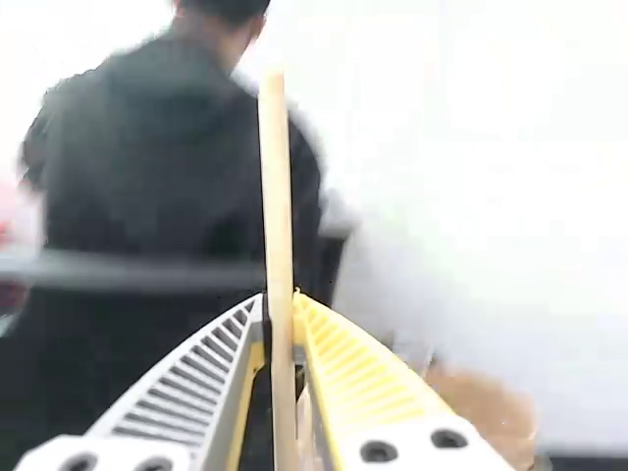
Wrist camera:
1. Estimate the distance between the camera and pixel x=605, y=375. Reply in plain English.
Relative to the camera, pixel x=605, y=375 sits at a depth of 81.6 cm.
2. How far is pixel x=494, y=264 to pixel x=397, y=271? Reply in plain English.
Measured point to point, pixel x=494, y=264 and pixel x=397, y=271 are 32.7 cm apart.
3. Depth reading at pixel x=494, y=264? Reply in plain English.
The photo places pixel x=494, y=264 at a depth of 102.7 cm.
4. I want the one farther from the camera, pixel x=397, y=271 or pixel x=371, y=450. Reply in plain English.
Between pixel x=371, y=450 and pixel x=397, y=271, the one that lies farther from the camera is pixel x=397, y=271.
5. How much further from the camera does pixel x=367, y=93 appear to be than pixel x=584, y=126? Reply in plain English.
Pixel x=367, y=93 is farther from the camera than pixel x=584, y=126 by 53.0 cm.
